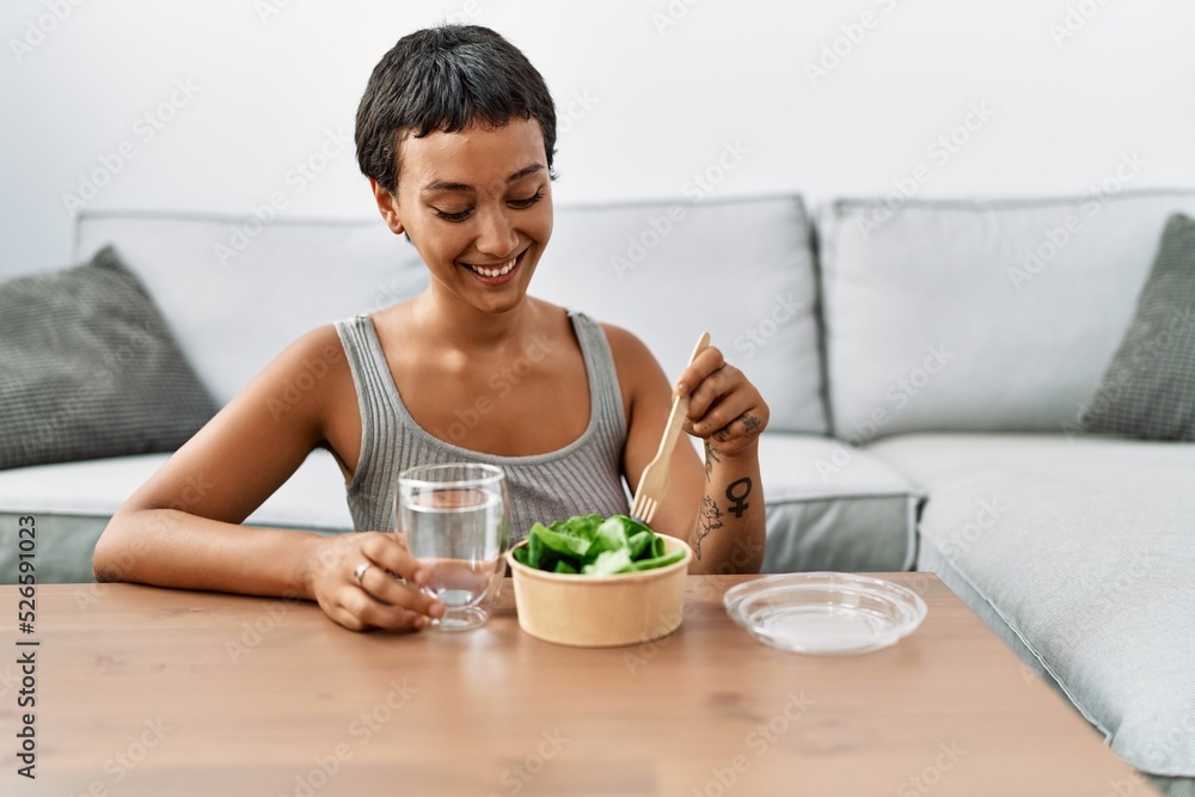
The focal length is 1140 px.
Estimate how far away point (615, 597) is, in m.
0.867
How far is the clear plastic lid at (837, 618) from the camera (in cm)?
94.4
